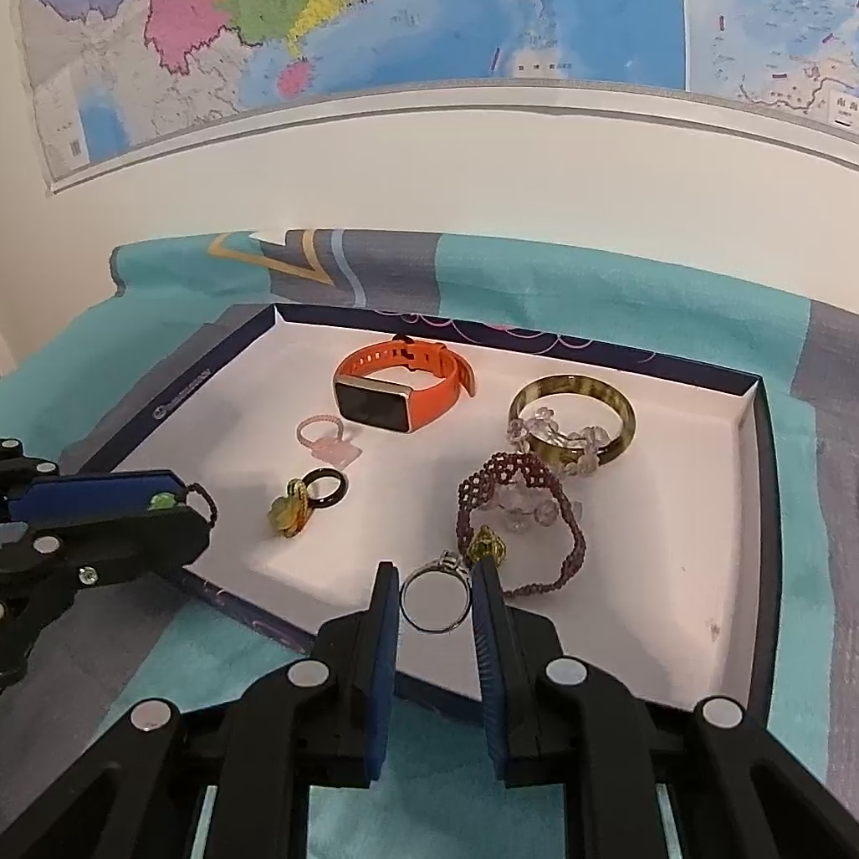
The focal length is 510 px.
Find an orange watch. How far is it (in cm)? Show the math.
Position in the image: (370, 402)
Edge pixels: (338, 406), (466, 362)
Size in the image = √((466 - 338)² + (406 - 362)²) = 135 px
Actual size ≈ 7.0 cm
Distance from the camera = focal length × actual size / size in the image = 510 × 7.0 / 135 = 26.4 cm
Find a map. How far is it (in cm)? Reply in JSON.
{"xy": [134, 66], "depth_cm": 34.1}
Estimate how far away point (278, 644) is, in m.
0.176
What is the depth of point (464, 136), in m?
0.295
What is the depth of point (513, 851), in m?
0.115
